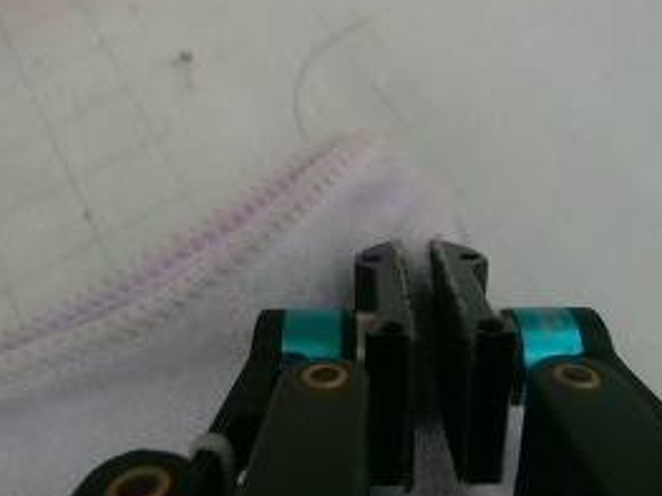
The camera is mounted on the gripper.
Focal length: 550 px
Range to pixel (91, 323)? Roughly is fine. Use a full sentence.
Answer:
In this image, the depth of pixel (91, 323) is roughly 105 millimeters.
Give the 3D distance separating pixel (320, 388) and pixel (91, 323). Roughly is fine. Tell me briefly.
Answer:
Straight-line distance, pixel (320, 388) to pixel (91, 323): 59 millimeters.
Tell me which of pixel (597, 351) and pixel (263, 245) sits nearer to the lens. Use a full sentence.
Answer:
Between pixel (597, 351) and pixel (263, 245), the one that comes first in depth is pixel (597, 351).
